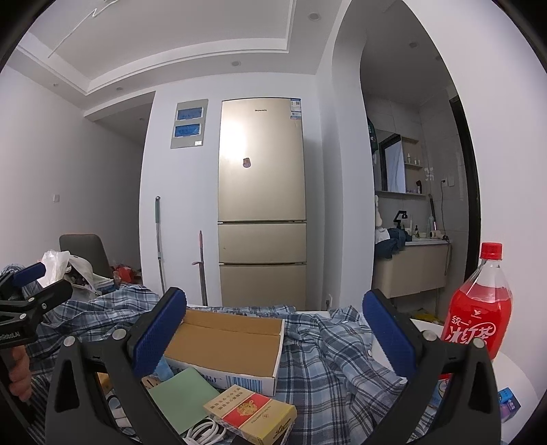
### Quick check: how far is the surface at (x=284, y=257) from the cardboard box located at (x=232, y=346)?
0.89 m

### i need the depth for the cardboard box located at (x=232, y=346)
Looks like 0.35 m.

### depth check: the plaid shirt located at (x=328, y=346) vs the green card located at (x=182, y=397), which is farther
It's the plaid shirt.

